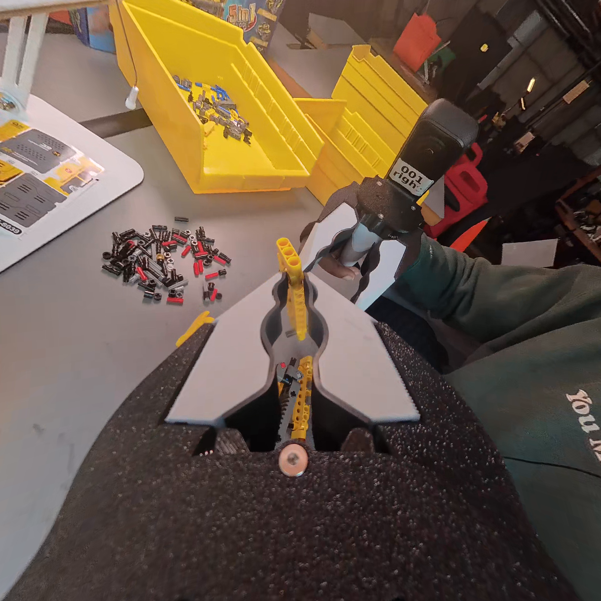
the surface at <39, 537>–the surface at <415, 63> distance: 3.39 m
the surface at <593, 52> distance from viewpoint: 3.57 m
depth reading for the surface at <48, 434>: 0.19 m
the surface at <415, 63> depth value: 2.31 m
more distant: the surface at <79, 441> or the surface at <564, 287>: the surface at <564, 287>
